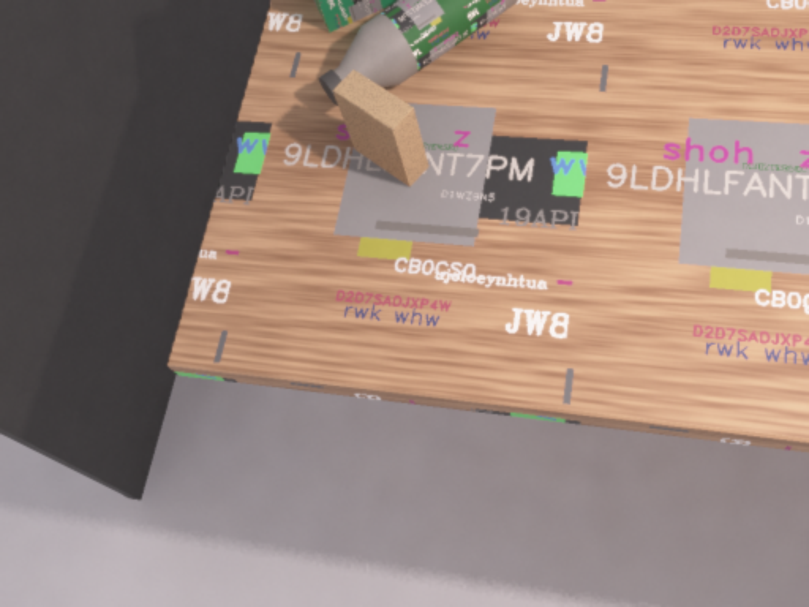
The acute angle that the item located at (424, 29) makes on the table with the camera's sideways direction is 36°.
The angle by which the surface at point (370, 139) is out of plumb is 0°.
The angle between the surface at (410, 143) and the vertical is 0°.
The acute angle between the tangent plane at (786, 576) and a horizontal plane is 0°.
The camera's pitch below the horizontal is 64°.
